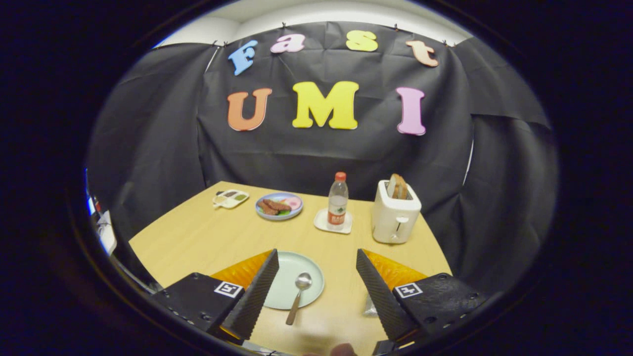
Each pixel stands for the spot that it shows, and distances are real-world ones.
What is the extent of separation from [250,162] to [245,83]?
0.61m

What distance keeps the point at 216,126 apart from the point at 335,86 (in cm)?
79.6

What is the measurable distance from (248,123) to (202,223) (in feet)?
2.23

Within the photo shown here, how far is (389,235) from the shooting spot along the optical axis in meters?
0.43

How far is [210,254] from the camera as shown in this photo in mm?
344

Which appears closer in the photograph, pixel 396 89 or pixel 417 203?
pixel 417 203

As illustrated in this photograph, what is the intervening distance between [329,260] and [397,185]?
0.34 meters

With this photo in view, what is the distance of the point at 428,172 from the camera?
73.9 centimetres

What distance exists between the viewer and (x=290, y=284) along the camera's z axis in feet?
0.98

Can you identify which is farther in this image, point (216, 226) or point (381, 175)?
point (381, 175)

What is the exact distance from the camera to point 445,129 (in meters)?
0.63

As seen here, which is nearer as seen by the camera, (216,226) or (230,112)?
(216,226)

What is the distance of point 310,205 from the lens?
2.350 ft

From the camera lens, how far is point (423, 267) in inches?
12.66

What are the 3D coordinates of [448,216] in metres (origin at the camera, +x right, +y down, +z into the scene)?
(0.797, 0.254, 0.729)

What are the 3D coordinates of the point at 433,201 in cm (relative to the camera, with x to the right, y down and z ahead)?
(67.1, 14.1, 76.7)

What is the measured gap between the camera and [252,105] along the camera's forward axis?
30.83 inches

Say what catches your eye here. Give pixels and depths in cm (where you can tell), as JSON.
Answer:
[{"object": "pale wooden tabletop", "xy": [207, 237], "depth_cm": 41.7}, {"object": "red cap", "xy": [340, 177], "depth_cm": 45.5}, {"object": "round pale-green plate", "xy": [290, 299]}]
